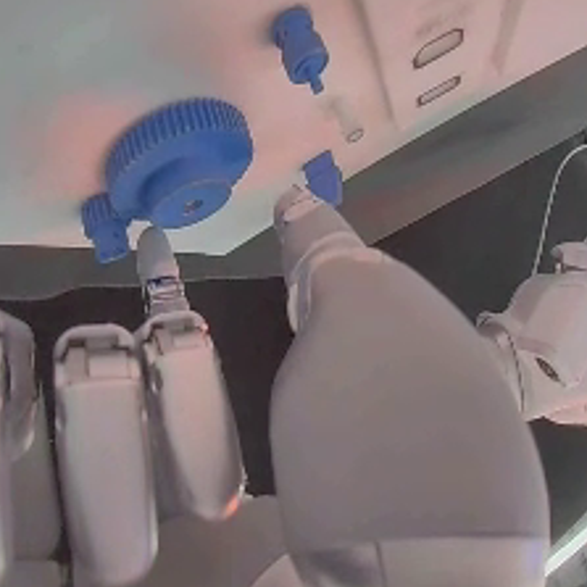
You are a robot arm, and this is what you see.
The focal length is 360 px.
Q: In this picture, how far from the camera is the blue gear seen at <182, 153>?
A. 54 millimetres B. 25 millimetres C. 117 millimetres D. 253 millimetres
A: C
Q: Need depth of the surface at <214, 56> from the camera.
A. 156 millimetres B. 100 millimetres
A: B
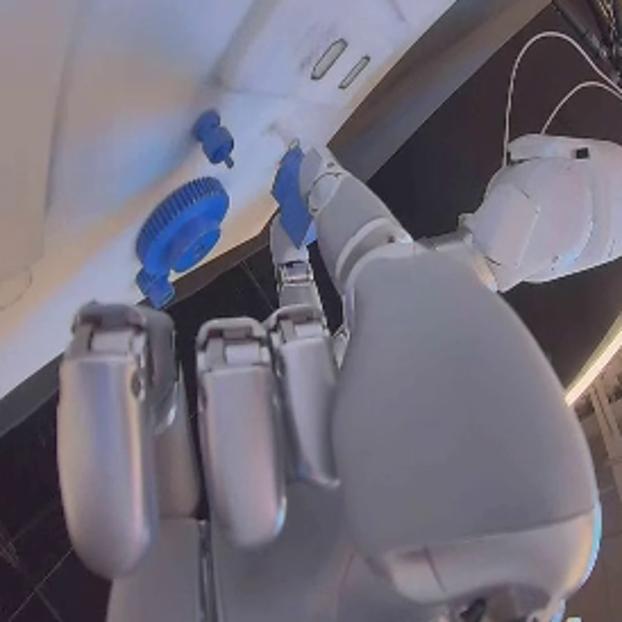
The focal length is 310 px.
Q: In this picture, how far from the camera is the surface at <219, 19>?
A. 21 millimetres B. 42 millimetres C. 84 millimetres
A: C
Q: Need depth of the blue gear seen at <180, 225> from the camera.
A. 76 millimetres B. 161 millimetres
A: B
